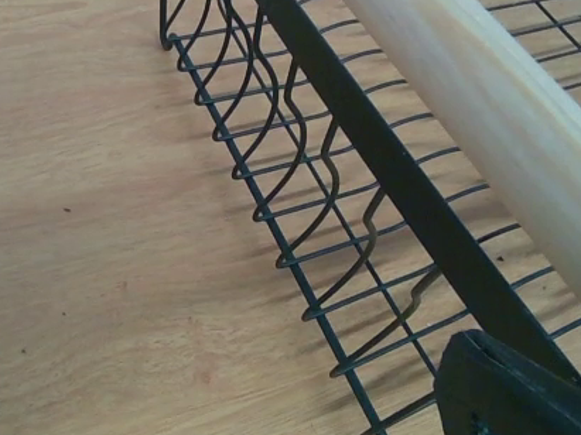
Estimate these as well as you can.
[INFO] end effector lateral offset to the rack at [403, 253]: 4.0 inches to the right
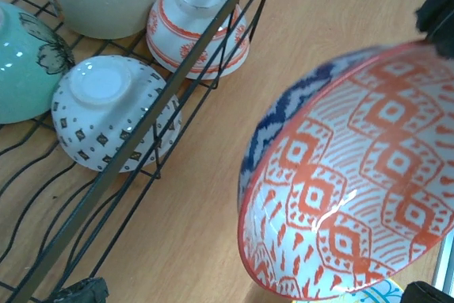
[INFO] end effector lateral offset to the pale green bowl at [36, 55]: 7.7 inches to the left
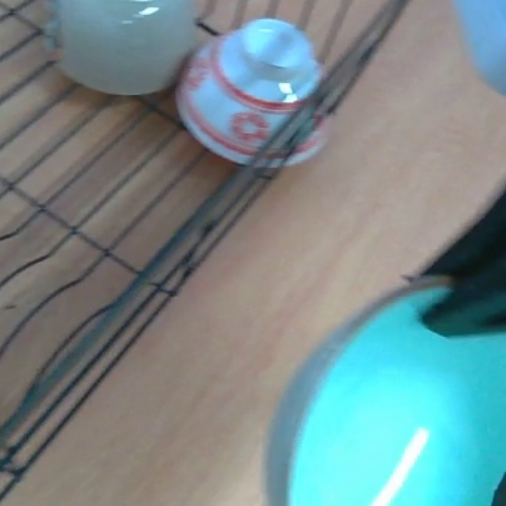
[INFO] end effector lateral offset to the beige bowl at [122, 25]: 3.1 inches to the left
